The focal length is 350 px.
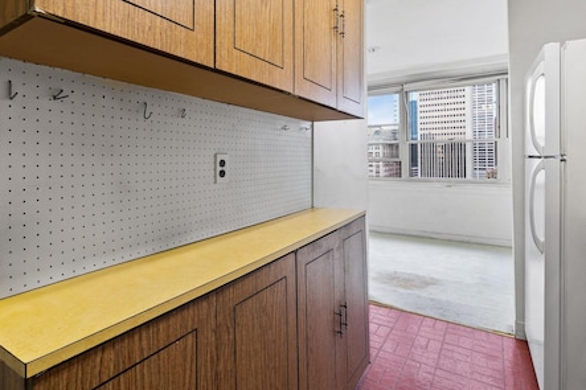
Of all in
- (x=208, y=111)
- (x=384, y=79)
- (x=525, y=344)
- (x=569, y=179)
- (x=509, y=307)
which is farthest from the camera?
(x=384, y=79)

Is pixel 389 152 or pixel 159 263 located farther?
pixel 389 152

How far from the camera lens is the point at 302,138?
2.21 meters

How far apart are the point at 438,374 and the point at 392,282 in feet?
5.13

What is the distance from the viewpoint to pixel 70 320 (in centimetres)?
70

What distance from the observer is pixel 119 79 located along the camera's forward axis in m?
1.06

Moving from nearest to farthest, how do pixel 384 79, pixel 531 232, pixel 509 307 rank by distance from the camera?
pixel 531 232, pixel 509 307, pixel 384 79

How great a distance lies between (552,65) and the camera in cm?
174

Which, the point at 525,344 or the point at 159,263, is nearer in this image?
the point at 159,263

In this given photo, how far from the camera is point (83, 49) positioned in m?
0.76

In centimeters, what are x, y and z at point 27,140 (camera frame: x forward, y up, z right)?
(85, 14, -69)

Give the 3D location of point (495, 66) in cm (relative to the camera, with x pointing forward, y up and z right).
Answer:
(515, 187, 289)

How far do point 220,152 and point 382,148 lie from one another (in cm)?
525

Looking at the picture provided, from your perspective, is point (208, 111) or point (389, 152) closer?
point (208, 111)

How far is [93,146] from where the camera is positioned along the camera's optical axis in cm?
101

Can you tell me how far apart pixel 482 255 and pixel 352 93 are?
3.85 metres

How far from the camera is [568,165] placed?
5.64 feet

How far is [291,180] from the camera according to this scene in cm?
212

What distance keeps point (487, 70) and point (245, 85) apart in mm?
5293

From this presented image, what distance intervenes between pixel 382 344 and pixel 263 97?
1.97m

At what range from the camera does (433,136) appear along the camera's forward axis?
587cm

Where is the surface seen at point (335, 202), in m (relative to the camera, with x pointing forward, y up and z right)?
(2.59, -0.05, 0.29)

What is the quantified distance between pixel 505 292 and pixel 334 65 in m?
2.99
